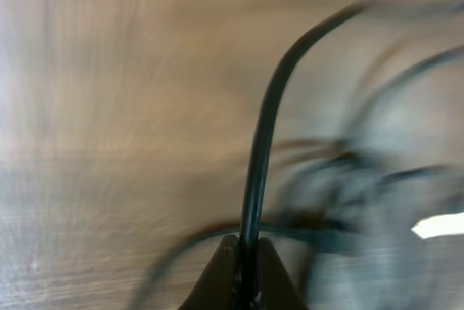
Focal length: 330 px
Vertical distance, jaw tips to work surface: 93mm
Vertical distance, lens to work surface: 177mm
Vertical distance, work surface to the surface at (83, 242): 0mm
